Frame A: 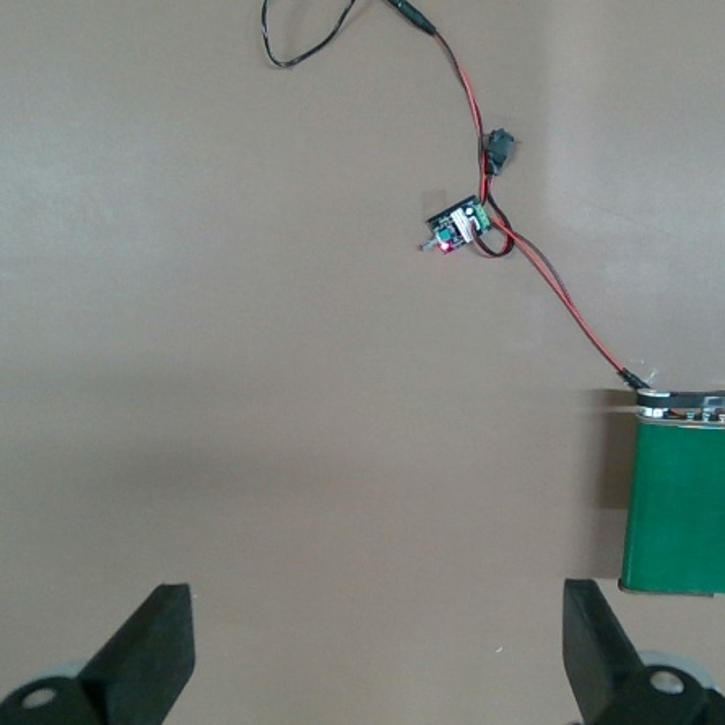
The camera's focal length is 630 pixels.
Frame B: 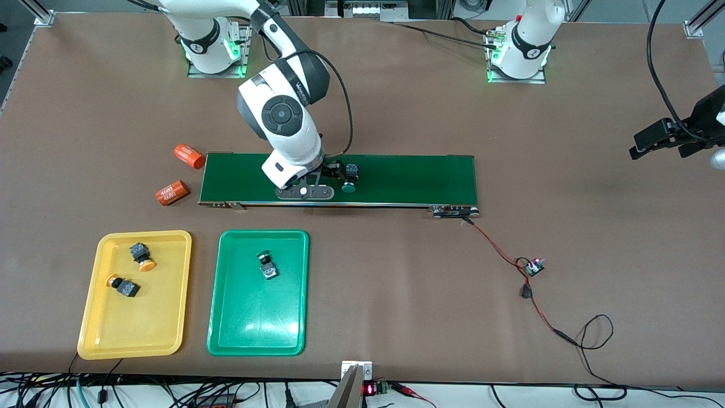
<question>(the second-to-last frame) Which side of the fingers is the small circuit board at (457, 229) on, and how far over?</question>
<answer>Right 42 mm.</answer>
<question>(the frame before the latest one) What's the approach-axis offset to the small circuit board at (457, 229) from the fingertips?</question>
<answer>About 417 mm.</answer>
